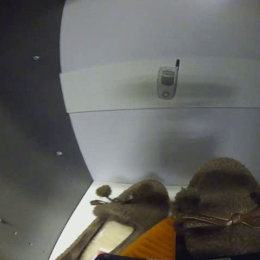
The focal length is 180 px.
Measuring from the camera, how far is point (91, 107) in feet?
0.881

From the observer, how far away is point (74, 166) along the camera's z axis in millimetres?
310

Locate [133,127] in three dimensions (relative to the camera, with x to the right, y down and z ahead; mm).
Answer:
(5, -4, 259)

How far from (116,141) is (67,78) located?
0.142 meters

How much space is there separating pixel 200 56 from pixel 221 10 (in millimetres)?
77

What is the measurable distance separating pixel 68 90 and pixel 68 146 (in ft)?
0.343

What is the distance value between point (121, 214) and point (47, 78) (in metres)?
0.233

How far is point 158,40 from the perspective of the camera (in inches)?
7.52

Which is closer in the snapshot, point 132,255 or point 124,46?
point 132,255

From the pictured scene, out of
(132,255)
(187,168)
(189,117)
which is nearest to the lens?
(132,255)

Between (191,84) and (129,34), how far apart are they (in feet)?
0.365

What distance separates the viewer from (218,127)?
0.695 ft

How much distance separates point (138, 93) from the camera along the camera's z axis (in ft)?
0.756

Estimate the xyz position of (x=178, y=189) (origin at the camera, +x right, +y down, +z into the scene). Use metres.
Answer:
(0.078, 0.117, 0.281)

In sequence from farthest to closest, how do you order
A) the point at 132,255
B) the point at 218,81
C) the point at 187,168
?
1. the point at 187,168
2. the point at 218,81
3. the point at 132,255

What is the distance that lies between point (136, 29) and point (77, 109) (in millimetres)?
162

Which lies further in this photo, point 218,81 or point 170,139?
point 170,139

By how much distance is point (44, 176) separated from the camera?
233 mm

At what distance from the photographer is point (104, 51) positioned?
0.222 metres

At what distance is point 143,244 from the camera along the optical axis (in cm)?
9.0

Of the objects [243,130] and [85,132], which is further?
[85,132]

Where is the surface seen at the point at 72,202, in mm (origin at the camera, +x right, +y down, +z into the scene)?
(-115, 142, 285)

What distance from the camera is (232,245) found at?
0.222ft
